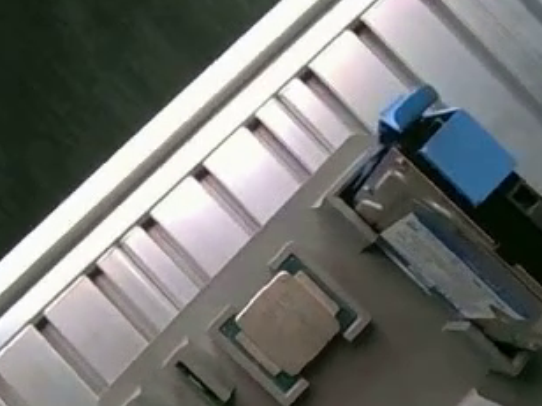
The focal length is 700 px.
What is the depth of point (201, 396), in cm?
34.3
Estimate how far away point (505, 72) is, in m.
0.38
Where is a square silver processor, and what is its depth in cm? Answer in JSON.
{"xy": [285, 324], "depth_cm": 35.6}
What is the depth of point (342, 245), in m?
0.37
